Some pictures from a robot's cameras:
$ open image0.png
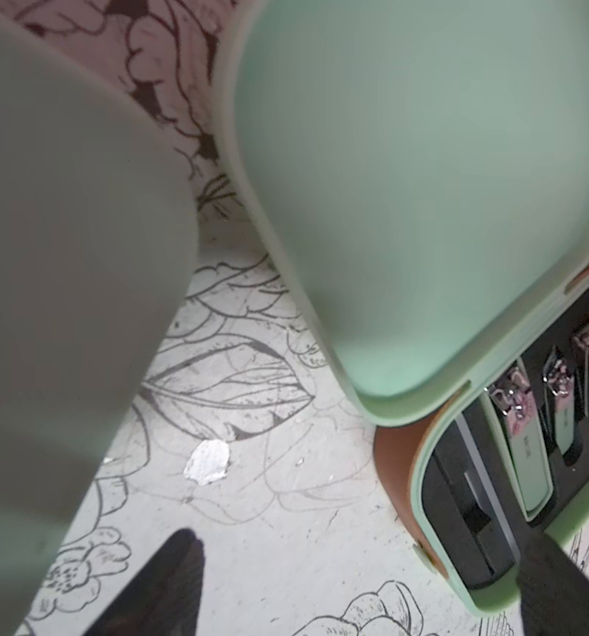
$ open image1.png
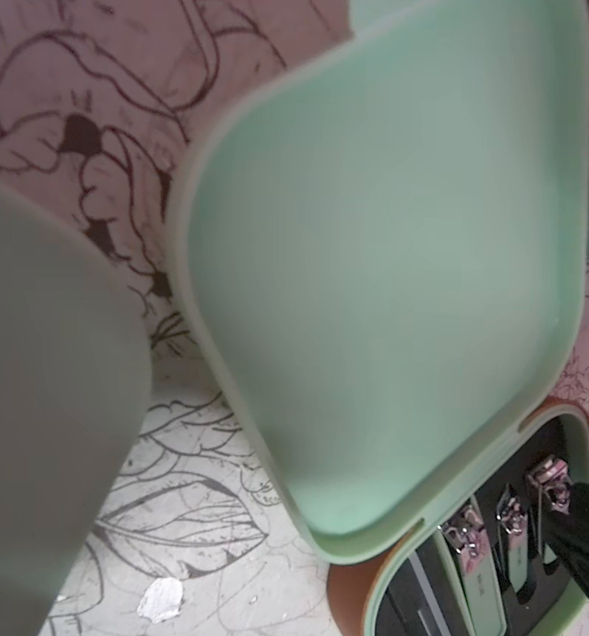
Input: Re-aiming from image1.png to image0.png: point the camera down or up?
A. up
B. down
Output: B
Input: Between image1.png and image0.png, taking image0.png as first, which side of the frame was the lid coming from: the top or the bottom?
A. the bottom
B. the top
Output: B
